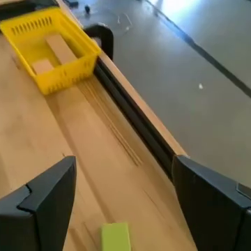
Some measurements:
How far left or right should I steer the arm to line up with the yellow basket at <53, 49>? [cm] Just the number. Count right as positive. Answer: -10.4
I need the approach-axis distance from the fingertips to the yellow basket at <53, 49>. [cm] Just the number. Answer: 33.2
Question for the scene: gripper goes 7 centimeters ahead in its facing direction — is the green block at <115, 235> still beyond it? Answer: Yep.
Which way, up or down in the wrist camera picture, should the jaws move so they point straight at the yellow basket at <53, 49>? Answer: up
